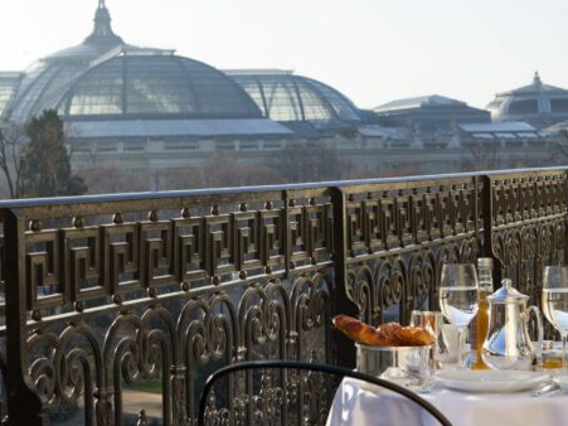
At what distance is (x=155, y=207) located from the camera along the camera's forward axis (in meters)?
4.09

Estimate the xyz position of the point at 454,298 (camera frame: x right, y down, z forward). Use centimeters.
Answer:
(45, 22, 378)

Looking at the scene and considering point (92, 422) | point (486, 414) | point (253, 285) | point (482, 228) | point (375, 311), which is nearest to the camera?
point (486, 414)

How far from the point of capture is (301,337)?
529 centimetres

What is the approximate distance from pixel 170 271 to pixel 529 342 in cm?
115

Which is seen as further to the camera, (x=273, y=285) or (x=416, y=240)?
(x=416, y=240)

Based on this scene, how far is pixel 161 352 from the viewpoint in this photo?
435 cm

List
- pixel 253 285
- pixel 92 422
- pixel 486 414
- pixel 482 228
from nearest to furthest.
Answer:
pixel 486 414, pixel 92 422, pixel 253 285, pixel 482 228

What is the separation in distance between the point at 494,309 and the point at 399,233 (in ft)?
7.94

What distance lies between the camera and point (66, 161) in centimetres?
5110

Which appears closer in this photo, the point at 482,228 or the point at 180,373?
the point at 180,373

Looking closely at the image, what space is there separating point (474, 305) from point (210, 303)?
1.04 metres

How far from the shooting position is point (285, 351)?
512 centimetres

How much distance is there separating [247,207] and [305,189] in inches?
10.2

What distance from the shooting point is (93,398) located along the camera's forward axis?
4.00m

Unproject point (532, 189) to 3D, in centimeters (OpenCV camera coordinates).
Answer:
(135, -13, 783)

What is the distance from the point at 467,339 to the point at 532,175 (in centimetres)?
357

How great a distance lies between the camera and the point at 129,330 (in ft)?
15.4

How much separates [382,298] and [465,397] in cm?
259

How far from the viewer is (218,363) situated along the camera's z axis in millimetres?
18350

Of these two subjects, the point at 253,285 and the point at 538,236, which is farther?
the point at 538,236

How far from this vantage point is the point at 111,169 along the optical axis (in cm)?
7464

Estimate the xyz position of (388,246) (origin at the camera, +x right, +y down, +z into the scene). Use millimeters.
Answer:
(434, 139, 5962)
